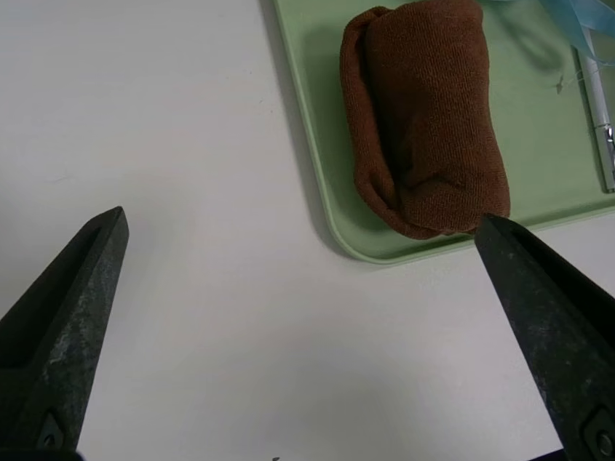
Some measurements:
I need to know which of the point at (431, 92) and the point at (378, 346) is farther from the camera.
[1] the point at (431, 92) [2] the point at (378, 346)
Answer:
2
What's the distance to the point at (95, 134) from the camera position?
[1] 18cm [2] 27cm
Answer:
2
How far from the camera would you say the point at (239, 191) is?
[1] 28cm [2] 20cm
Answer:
1
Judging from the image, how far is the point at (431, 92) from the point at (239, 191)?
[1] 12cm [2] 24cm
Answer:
1
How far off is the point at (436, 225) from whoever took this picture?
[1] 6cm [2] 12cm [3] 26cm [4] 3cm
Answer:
3
